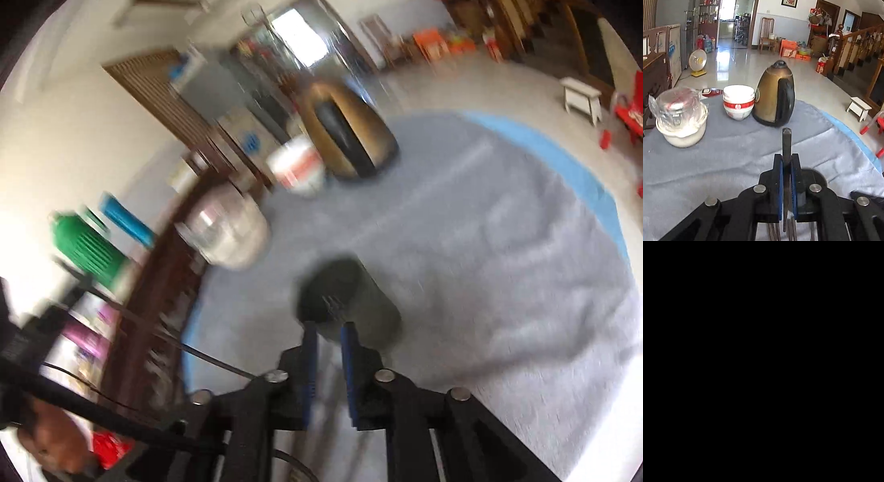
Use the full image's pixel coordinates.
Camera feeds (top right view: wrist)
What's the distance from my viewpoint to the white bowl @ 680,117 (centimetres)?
Maybe 35 centimetres.

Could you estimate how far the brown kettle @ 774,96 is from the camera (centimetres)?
It's 52 centimetres away.

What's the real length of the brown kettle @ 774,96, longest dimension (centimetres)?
Approximately 24 centimetres.

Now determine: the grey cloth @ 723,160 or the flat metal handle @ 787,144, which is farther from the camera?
Farther: the grey cloth

